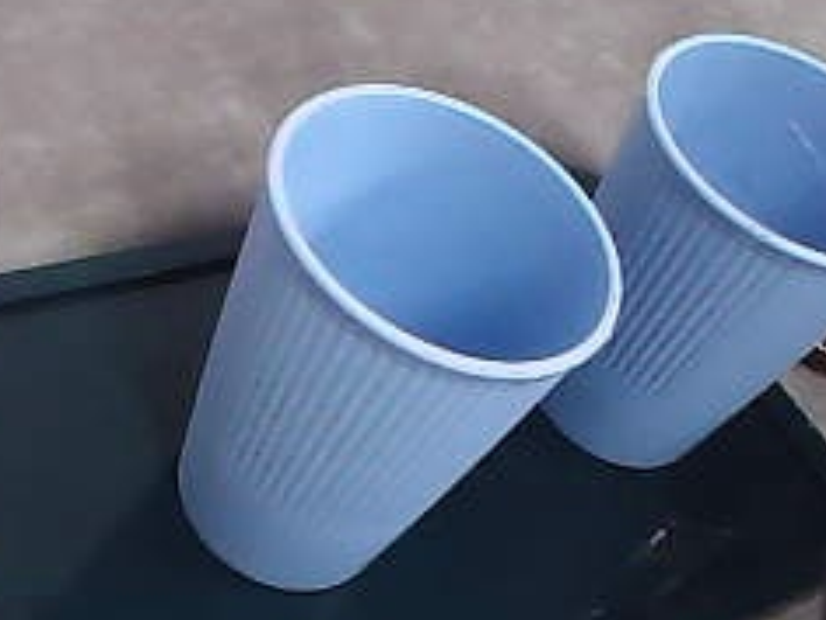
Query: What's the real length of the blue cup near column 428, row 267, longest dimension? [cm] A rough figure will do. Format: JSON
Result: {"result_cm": 12}
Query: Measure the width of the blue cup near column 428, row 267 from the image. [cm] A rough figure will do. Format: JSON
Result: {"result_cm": 7}
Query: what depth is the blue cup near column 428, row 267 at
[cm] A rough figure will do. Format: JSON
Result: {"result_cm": 39}
